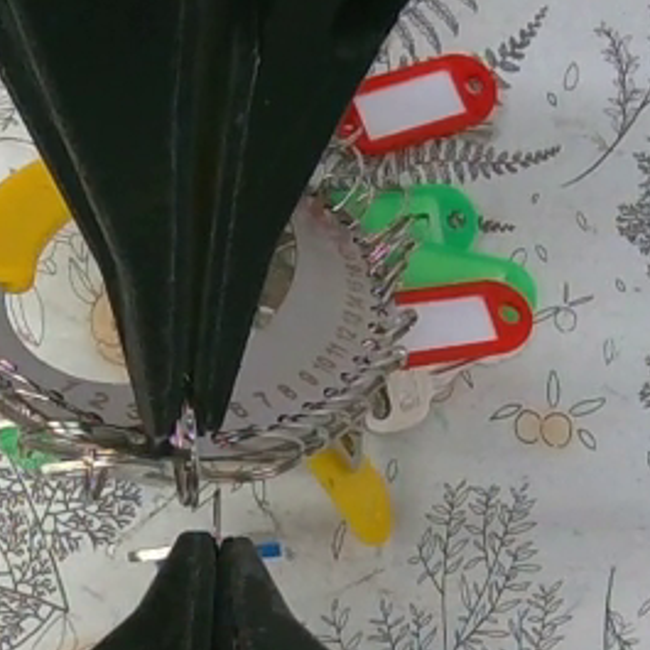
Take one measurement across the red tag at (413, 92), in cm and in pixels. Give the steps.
Real size ≈ 2.2 cm
Endpoints: (406, 66), (427, 139)
Apparent size = √((427 - 406)² + (139 - 66)²) = 76 px
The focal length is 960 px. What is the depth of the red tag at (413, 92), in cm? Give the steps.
Distance from the camera = focal length × real size / apparent size = 960 × 2.2 / 76 = 27.8 cm
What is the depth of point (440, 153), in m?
0.271
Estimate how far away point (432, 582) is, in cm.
25.6
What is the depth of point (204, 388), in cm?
15.2
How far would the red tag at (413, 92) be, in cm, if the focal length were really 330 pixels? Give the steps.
Distance from the camera = focal length × real size / apparent size = 330 × 2.2 / 76 = 9.6 cm
